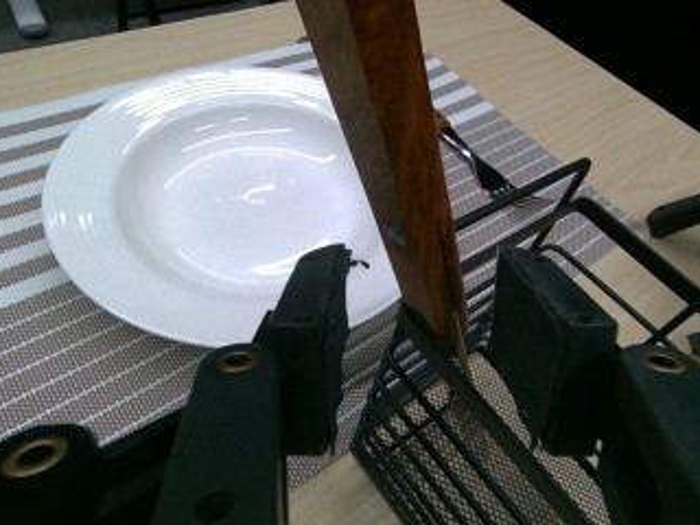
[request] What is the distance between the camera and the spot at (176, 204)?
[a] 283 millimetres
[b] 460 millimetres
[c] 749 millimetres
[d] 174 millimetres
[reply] [a]
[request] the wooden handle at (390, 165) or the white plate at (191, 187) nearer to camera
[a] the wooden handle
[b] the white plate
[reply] [a]
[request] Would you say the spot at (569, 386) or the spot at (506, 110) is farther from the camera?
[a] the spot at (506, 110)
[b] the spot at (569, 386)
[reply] [a]
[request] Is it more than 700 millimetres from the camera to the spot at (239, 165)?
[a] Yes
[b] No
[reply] [b]
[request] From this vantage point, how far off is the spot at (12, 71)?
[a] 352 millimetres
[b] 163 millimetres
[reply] [a]
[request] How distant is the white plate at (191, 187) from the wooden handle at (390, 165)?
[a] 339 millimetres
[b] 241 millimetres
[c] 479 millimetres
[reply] [b]
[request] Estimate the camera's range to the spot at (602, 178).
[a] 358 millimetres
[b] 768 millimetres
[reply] [a]
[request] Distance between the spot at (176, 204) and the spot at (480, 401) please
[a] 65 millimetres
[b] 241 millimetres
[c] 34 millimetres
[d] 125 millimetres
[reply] [b]
